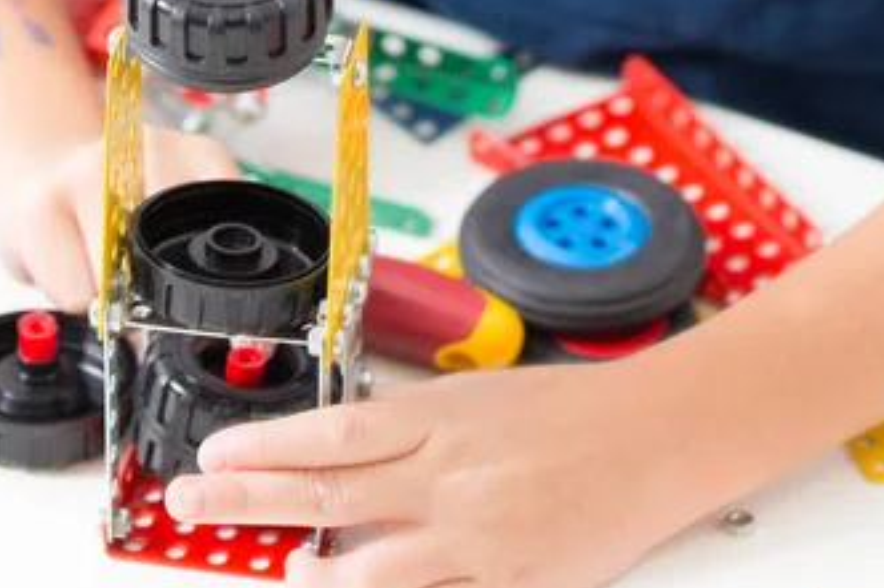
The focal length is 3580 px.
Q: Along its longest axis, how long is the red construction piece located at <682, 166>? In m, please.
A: 0.109
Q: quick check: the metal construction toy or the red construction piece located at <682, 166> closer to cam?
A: metal construction toy
